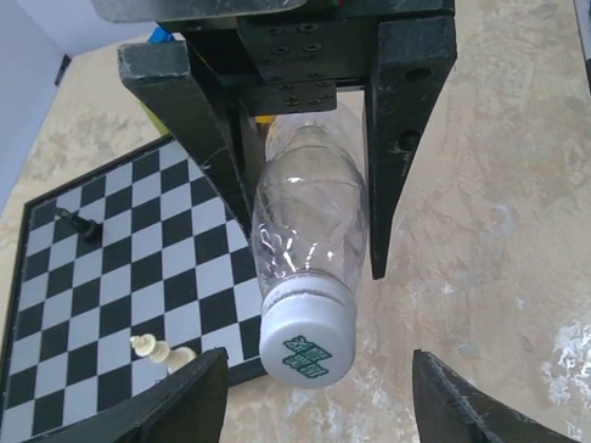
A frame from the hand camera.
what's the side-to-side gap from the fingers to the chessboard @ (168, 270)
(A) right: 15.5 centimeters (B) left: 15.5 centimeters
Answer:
B
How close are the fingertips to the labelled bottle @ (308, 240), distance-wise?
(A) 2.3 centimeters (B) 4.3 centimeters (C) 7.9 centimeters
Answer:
B
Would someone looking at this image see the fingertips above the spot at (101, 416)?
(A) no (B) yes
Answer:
B
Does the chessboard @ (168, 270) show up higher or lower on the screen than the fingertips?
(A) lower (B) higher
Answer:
B
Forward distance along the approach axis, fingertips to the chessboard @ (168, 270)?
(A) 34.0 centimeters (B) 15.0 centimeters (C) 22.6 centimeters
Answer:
C
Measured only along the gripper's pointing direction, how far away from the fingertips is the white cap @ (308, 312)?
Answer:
0.6 centimeters
